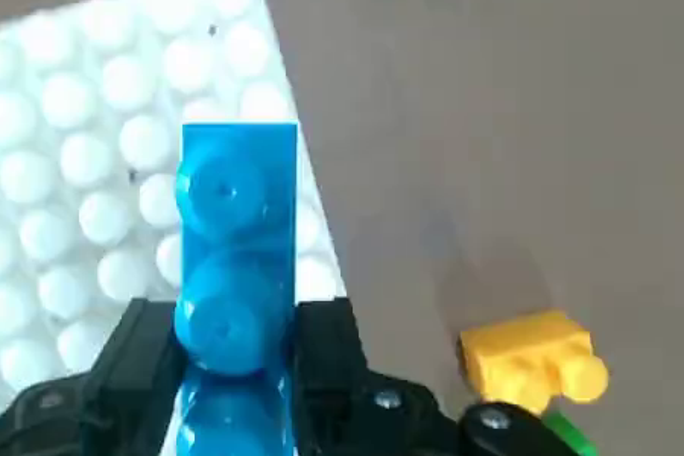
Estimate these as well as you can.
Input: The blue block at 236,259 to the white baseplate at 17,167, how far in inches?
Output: 8.1
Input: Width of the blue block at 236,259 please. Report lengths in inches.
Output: 1.0
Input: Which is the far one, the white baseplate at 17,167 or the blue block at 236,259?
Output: white baseplate
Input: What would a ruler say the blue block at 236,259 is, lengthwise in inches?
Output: 2.2
